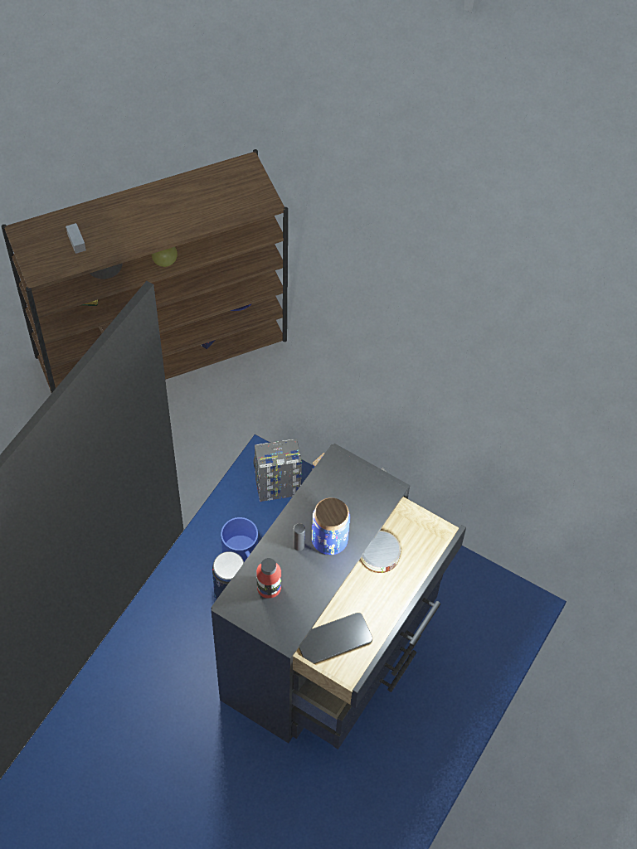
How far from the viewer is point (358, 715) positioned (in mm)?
3084

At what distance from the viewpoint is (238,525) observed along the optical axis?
3392mm

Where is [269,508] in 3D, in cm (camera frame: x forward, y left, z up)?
(348.3, 12.0, -20.5)

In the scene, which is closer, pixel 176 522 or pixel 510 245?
pixel 176 522

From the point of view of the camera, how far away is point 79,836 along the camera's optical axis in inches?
120.41

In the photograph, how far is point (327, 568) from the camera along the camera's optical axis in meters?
2.854

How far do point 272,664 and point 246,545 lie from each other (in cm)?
62.3

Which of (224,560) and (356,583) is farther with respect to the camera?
(224,560)

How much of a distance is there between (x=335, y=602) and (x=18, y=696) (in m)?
1.254

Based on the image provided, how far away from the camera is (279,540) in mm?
2884

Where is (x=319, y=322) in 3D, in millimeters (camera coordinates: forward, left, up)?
(4795, -4, 341)

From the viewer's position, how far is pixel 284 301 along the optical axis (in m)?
4.556

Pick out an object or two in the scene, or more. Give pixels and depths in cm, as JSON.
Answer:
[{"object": "phone", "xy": [336, 638], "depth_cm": 286.8}, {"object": "can", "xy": [381, 553], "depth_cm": 294.0}]

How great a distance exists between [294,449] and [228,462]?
1.153 meters

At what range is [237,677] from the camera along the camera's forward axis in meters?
3.028

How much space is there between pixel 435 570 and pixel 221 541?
0.667 m

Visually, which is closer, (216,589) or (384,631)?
(384,631)

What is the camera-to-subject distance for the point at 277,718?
308.5 cm
